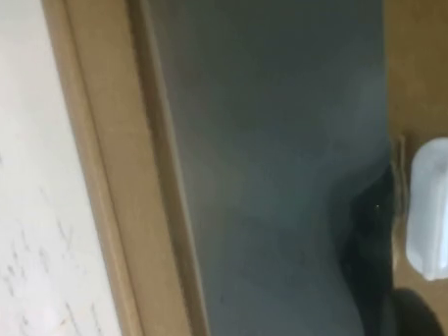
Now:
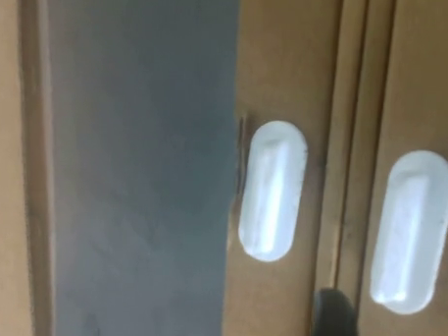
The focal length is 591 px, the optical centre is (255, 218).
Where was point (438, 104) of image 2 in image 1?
out of view
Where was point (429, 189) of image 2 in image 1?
out of view
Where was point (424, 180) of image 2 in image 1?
out of view
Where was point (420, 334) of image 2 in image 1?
out of view
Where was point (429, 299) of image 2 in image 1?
out of view
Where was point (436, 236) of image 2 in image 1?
out of view
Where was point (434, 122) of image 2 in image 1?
out of view
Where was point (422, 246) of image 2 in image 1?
out of view
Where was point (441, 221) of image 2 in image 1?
out of view
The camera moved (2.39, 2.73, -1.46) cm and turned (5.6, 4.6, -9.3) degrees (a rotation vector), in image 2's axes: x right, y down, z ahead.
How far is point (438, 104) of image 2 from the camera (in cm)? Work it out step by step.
Match in image 1: out of view, so can't triangulate
Estimated depth ≈ 13.1 cm
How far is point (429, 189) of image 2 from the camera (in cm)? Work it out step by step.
Match in image 1: out of view, so can't triangulate
Estimated depth ≈ 13.0 cm
